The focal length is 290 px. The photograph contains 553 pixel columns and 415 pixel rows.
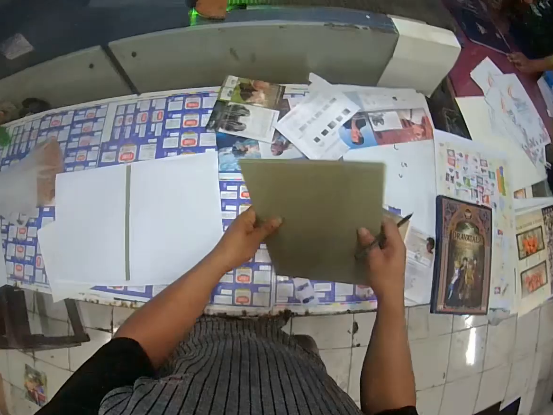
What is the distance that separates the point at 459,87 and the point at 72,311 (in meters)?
1.88

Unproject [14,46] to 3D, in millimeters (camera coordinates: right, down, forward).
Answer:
(-751, -488, 494)

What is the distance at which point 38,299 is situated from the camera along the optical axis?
123.8 centimetres

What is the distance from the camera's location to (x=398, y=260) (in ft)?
1.32

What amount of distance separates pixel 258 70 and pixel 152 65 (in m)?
0.31

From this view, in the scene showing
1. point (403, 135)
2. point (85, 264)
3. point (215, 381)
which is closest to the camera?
point (215, 381)

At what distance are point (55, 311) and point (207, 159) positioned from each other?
4.457 feet

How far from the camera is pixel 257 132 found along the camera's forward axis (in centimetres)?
72.6

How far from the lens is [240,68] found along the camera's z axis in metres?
0.76

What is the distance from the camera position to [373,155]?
2.370ft

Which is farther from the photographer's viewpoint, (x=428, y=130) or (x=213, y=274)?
(x=428, y=130)

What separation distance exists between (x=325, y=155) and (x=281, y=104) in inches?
7.27

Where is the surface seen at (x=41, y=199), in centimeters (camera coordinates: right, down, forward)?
(-64.4, -1.9, 61.6)

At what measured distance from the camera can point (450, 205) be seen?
2.188 feet

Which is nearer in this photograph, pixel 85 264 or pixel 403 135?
pixel 85 264

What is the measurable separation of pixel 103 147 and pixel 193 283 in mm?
543

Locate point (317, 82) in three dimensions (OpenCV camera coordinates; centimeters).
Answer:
(12.8, -35.6, 78.5)

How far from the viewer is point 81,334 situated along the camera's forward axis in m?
1.14

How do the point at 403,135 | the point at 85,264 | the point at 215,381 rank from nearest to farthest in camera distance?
1. the point at 215,381
2. the point at 85,264
3. the point at 403,135

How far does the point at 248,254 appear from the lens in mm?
465

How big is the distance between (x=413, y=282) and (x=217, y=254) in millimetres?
470

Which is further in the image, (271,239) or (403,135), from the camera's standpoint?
(403,135)

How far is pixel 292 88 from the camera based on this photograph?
77.2 centimetres
